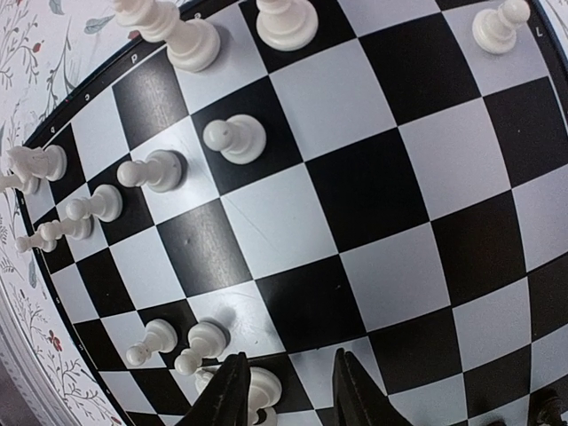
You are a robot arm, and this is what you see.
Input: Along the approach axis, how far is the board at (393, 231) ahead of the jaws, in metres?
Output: 0.018 m.
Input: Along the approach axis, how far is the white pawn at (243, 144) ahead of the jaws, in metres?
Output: 0.028 m.
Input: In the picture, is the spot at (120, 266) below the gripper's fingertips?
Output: No.
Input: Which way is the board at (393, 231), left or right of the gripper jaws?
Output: Right.
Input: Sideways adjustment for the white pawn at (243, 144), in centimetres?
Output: Left by 1.4 cm.
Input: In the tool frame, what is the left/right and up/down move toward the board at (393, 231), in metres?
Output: Right by 0.033 m; up by 0.042 m.
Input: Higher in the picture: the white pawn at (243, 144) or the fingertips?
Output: The white pawn at (243, 144).
